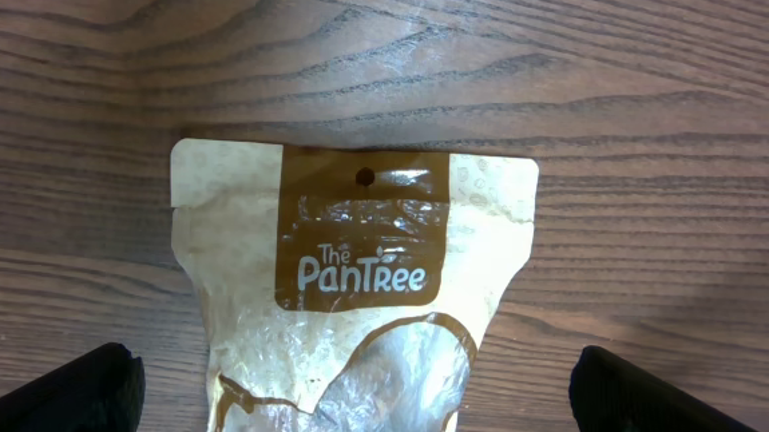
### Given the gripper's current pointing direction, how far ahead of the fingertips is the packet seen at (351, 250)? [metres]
0.078 metres

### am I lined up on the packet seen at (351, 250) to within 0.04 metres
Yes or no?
yes

